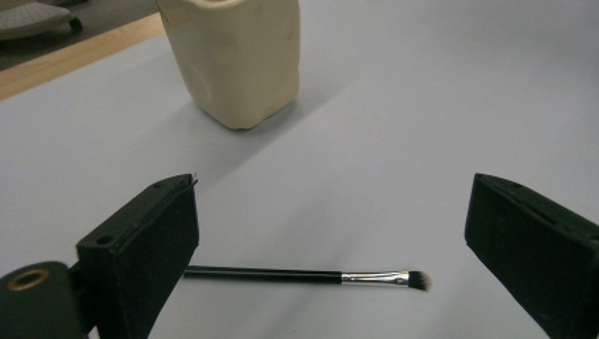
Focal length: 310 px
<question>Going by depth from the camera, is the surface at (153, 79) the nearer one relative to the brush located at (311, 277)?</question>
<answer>No.</answer>
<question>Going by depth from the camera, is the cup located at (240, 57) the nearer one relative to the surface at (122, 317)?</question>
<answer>No.</answer>
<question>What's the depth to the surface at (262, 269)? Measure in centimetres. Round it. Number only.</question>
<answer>19</answer>
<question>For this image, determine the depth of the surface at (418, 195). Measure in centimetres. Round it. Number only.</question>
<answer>22</answer>
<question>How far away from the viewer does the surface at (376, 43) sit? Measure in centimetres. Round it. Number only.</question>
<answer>35</answer>
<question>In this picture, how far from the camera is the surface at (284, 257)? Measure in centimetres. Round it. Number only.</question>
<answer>19</answer>
